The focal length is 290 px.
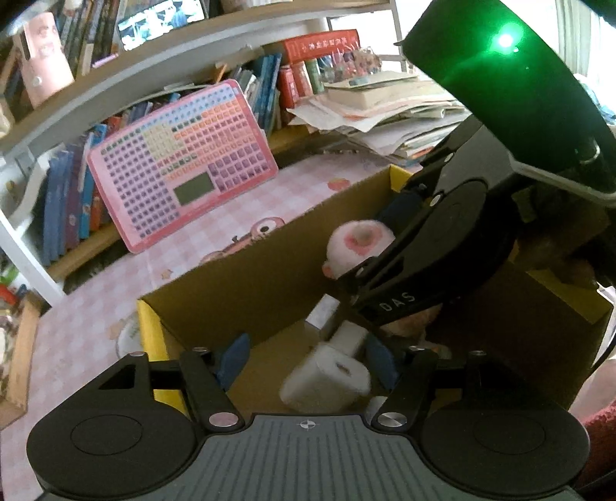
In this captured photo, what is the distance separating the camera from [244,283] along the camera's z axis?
0.22m

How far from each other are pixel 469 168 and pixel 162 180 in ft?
1.56

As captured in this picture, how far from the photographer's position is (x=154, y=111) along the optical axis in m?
0.40

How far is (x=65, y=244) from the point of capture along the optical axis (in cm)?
43.9

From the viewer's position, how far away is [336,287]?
0.909 ft

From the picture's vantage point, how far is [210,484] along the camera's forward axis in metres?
0.04

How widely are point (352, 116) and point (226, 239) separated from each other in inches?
11.14

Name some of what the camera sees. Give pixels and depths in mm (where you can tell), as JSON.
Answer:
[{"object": "white tissue roll", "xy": [327, 380]}, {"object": "cardboard box", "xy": [148, 331], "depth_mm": 162}, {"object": "plush", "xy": [358, 246], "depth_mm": 197}]

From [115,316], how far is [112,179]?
0.776 feet

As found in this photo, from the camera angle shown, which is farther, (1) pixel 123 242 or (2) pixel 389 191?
(1) pixel 123 242

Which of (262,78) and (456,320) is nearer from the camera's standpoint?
(456,320)

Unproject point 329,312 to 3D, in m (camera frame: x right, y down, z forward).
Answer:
(0.016, 0.036, 0.218)

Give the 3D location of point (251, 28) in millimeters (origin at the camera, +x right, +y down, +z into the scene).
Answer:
(-122, -502, 445)

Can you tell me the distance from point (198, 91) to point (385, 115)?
1.094ft

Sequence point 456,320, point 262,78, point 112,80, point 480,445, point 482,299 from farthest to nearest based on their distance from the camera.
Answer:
1. point 262,78
2. point 112,80
3. point 456,320
4. point 482,299
5. point 480,445

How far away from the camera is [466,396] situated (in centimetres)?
6.3

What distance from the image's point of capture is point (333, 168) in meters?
0.50

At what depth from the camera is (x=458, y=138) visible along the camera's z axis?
14.5 centimetres
